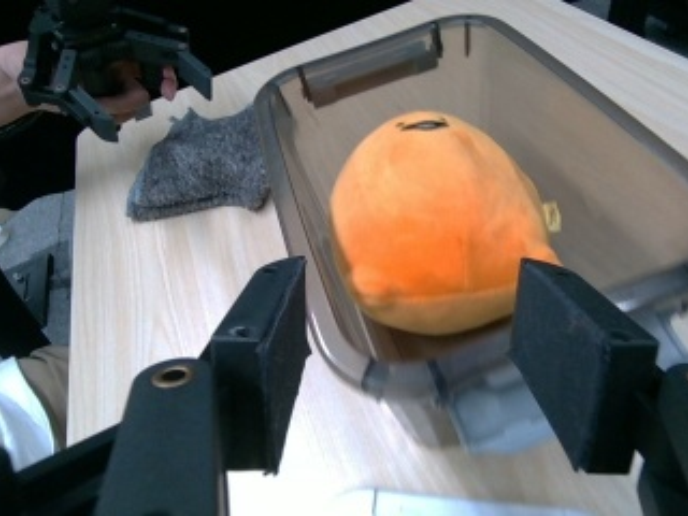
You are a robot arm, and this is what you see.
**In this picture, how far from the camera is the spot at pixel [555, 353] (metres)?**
0.083 metres

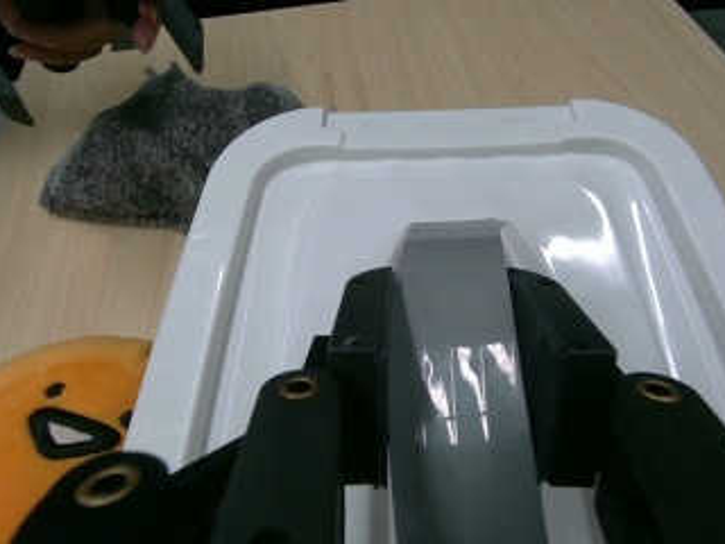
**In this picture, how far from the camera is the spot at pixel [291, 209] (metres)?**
0.173 metres

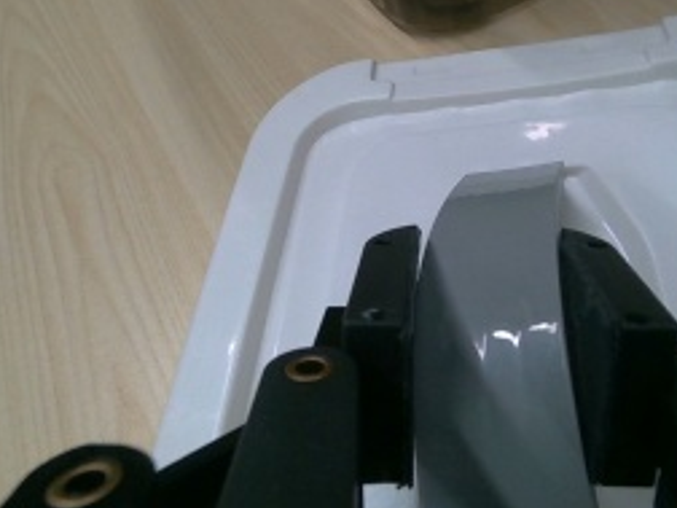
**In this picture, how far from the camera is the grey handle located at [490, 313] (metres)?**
0.080 metres

